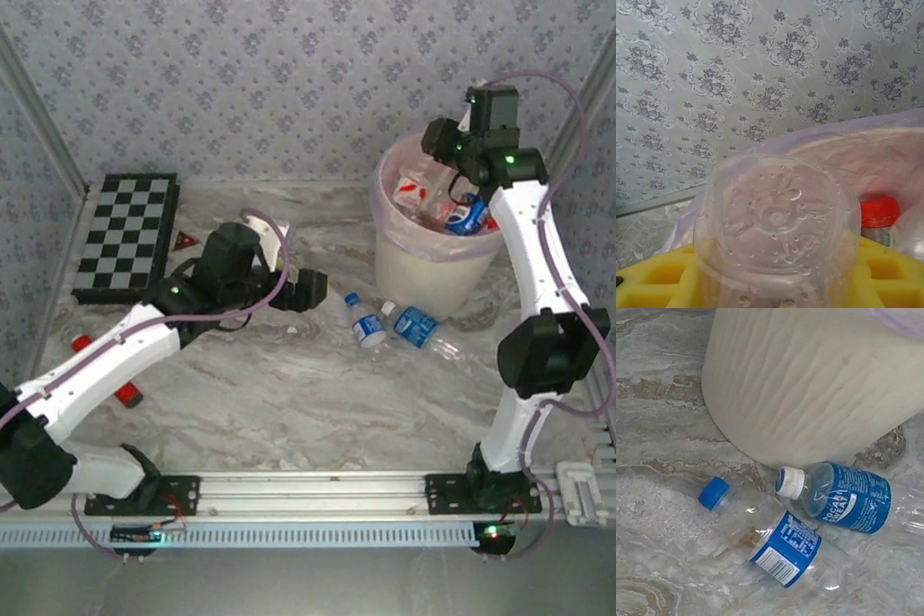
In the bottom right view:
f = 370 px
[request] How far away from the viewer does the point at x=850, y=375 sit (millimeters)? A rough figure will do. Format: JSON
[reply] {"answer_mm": 255}
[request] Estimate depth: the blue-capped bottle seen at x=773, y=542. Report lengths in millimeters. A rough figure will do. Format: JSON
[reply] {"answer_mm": 312}
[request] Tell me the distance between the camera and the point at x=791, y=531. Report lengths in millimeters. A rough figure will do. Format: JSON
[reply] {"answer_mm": 319}
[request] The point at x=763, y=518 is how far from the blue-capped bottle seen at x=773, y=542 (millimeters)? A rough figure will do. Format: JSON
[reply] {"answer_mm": 42}
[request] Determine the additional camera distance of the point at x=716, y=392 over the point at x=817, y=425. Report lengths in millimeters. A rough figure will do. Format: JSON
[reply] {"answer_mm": 55}
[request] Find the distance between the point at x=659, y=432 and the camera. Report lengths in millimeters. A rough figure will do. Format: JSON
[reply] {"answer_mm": 380}
